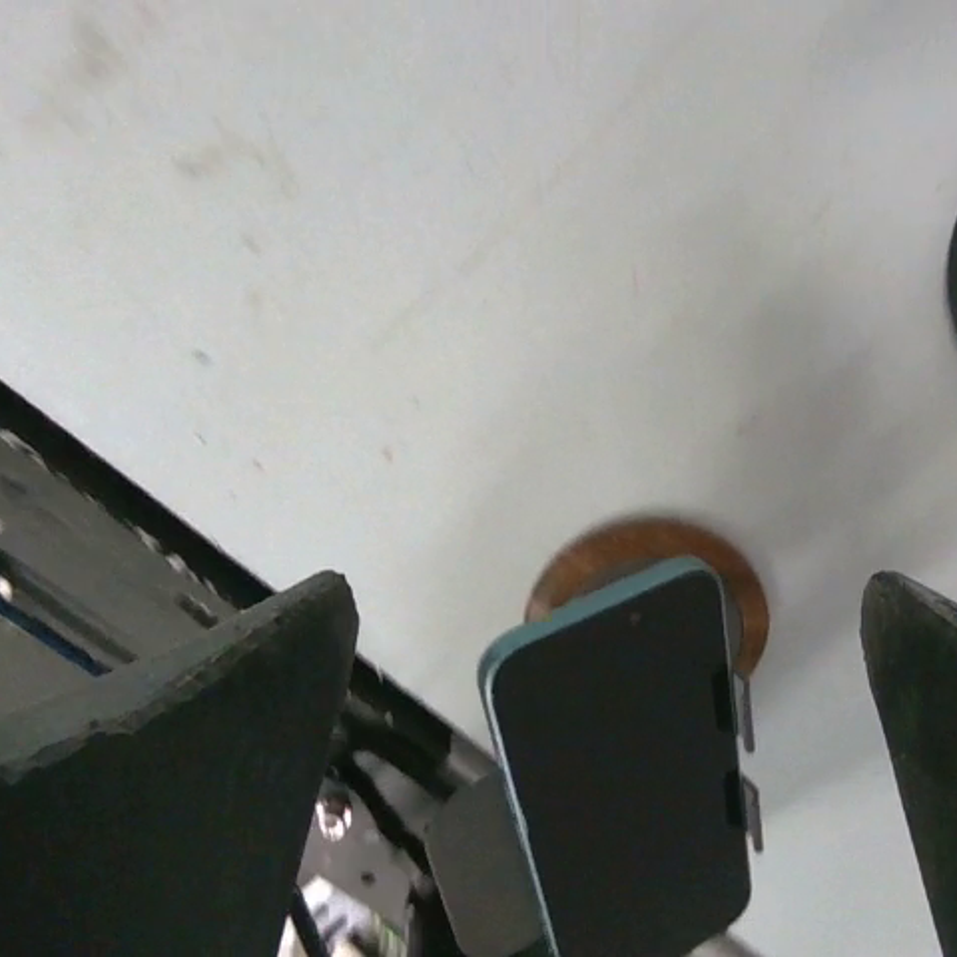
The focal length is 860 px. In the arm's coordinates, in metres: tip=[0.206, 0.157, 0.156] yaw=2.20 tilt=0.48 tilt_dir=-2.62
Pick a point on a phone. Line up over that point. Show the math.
Phone: at (609, 678)
Where the gripper would land: (584, 353)
Offset right in the picture ≈ 0.003 m
Offset up in the picture ≈ -0.064 m
Picture right, in the arm's axes = (cos(yaw), sin(yaw)) = (cos(2.20), sin(2.20)) = (-0.589, 0.808)
Picture up, in the arm's axes = (-sin(yaw), cos(yaw)) = (-0.808, -0.589)
Move = offset right × picture right + offset up × picture up = 0.003 × (-0.589, 0.808) + (-0.064) × (-0.808, -0.589) = (0.050, 0.040) m
New position = tip + move = (0.206, 0.157) + (0.050, 0.040) = (0.256, 0.197) m
Length of the move = √(0.050² + 0.040²) = 0.064 m
Lined up to begin with (within 0.02 m)? 0.064 ≥ 0.02, so no
